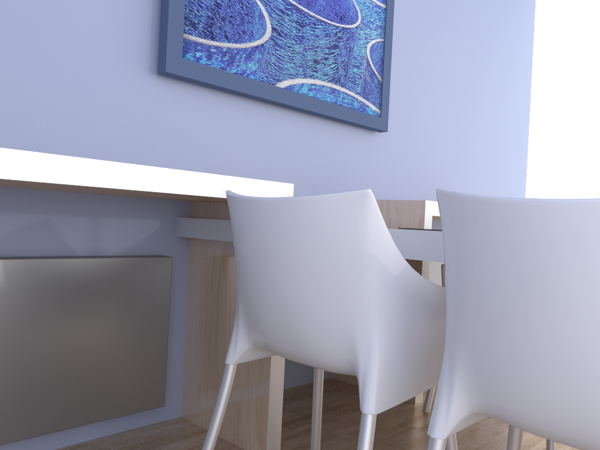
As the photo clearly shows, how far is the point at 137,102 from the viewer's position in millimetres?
1763

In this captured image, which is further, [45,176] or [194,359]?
[194,359]

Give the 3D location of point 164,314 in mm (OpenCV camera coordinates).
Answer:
(-451, 296, 1774)

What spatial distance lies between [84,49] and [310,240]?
1055 millimetres

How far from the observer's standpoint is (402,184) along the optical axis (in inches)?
114

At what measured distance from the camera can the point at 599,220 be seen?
0.67m

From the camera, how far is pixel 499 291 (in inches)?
31.1

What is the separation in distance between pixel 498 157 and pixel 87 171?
10.3 feet

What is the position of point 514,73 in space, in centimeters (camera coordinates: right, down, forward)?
(155, -109, 385)

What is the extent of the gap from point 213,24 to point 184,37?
14cm

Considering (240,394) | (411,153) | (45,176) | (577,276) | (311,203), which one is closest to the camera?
(577,276)

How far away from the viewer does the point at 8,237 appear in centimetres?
150

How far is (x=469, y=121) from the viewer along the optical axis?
3392 millimetres

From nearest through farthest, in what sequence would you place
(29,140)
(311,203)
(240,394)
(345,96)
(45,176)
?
1. (311,203)
2. (45,176)
3. (29,140)
4. (240,394)
5. (345,96)

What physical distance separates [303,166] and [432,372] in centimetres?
133

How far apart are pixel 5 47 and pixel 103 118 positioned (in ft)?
1.05

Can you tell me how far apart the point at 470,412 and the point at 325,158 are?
1.66m

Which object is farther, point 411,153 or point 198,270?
point 411,153

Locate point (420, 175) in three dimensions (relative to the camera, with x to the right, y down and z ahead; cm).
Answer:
(68, -28, 300)

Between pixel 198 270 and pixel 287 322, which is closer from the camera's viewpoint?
pixel 287 322

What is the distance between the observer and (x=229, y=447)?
169cm

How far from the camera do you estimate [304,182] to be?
2341mm

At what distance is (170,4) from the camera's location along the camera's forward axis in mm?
1754
